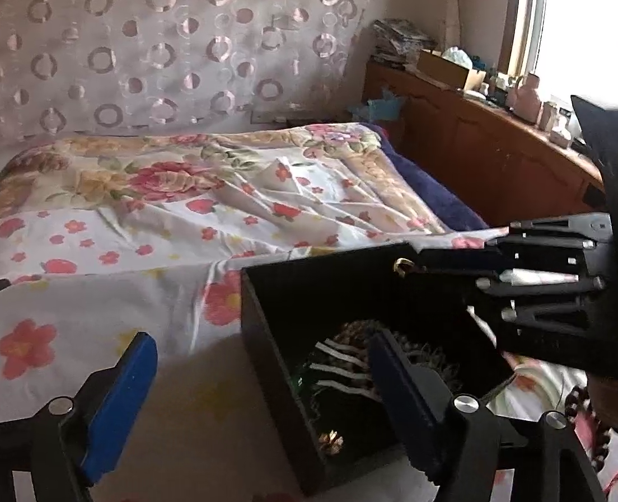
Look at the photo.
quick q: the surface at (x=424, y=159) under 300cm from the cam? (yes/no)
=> Yes
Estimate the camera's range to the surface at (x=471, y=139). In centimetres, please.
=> 145
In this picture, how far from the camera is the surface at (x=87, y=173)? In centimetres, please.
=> 84
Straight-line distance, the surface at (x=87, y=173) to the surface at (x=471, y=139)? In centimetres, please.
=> 158
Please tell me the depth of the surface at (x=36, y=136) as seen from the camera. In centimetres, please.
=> 138
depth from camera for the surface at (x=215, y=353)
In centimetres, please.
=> 22
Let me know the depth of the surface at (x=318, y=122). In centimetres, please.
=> 203
